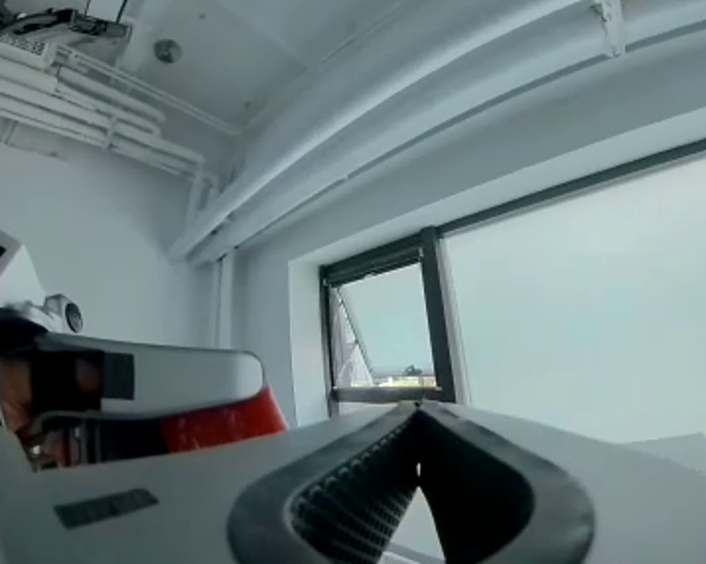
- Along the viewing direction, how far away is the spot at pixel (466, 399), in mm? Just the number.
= 1356
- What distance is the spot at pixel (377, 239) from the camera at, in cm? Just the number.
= 164.7
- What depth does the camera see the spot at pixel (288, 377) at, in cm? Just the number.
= 184.4
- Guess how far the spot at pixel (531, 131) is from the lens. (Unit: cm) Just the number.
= 91.3
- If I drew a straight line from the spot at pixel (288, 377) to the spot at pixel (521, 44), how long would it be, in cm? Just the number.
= 199.0
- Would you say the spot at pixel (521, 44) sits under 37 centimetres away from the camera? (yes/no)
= no
